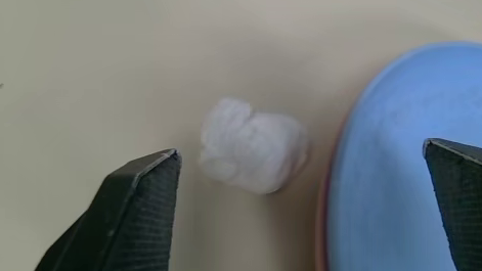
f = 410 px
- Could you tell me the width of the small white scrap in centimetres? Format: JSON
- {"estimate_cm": 2.8}
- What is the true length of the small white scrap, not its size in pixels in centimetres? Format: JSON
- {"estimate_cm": 4.0}
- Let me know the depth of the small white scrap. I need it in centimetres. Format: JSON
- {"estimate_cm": 14.0}
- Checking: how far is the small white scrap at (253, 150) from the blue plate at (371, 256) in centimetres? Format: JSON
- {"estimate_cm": 5.2}
